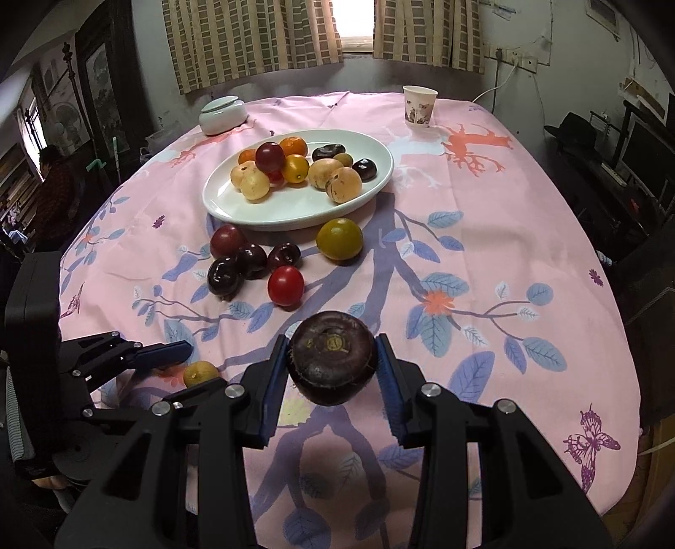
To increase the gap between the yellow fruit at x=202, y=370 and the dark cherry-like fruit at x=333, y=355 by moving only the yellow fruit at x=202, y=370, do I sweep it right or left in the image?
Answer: left
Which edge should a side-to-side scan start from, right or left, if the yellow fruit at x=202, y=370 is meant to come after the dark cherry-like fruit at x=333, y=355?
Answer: right
